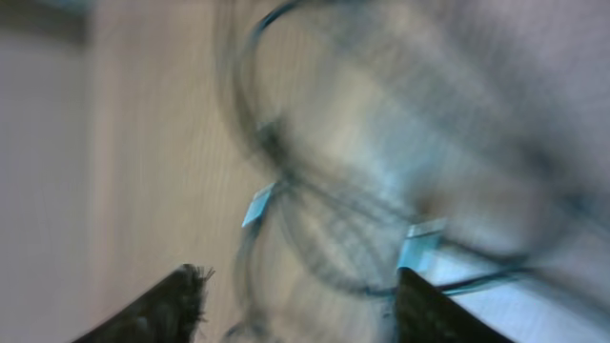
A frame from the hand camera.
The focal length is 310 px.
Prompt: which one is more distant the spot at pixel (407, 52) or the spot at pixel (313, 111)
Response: spot at pixel (313, 111)

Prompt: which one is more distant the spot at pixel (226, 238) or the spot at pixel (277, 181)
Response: spot at pixel (226, 238)

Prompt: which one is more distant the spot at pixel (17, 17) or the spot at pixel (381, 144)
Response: spot at pixel (17, 17)

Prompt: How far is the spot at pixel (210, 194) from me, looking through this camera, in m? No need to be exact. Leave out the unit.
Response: 0.27

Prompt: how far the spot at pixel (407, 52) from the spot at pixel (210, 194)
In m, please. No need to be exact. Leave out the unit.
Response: 0.19

